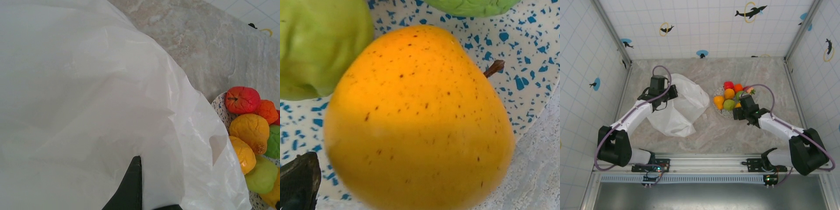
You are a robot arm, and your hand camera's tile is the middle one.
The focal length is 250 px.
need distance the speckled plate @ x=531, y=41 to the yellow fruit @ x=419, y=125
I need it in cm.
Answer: I'd say 11.7 cm.
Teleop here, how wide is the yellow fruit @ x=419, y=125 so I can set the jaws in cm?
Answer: I'd say 6.1 cm.
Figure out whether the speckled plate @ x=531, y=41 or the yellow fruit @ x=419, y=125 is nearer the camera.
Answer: The yellow fruit is closer to the camera.
